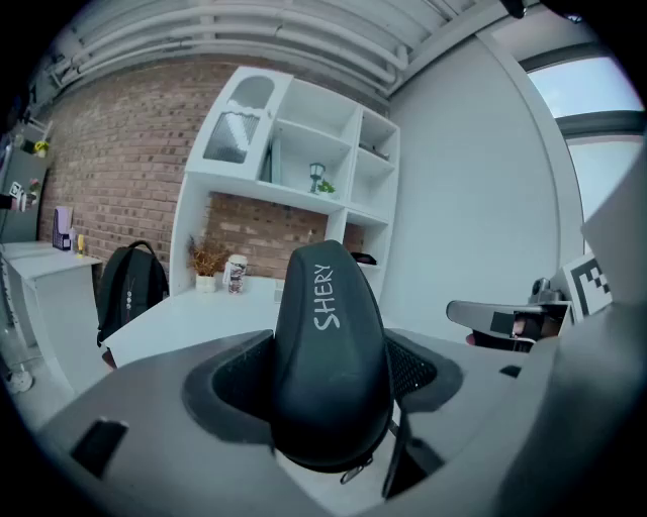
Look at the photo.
Pixel column 327, row 211 has a depth from the camera of 32.5 inches.
Given pixel column 202, row 235 and pixel column 361, row 367, the farther one from the lens is pixel column 202, row 235.
The vector from pixel column 202, row 335 to pixel column 427, row 318 has a length of 36.7 inches.
As for pixel column 427, row 318 and pixel column 302, row 174, the farther away is pixel column 302, row 174.
